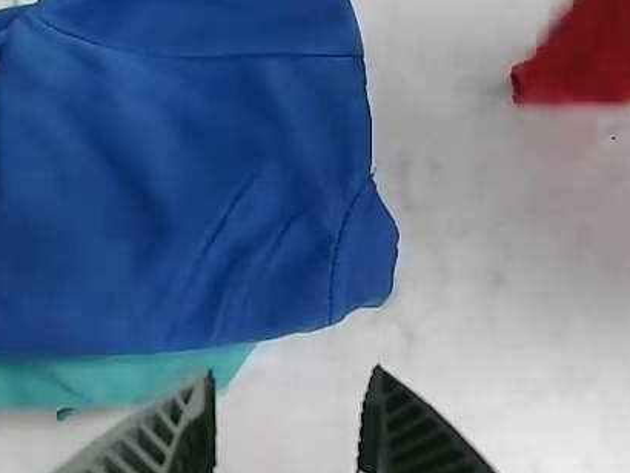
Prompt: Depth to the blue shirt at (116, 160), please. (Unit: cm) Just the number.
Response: 25.7

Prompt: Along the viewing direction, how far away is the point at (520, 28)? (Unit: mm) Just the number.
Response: 290

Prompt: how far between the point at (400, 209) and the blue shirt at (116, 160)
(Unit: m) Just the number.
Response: 0.116

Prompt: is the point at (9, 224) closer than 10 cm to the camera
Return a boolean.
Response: False

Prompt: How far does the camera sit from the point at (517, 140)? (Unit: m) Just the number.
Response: 0.287

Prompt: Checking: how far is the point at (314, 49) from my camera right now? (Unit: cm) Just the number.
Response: 26.6

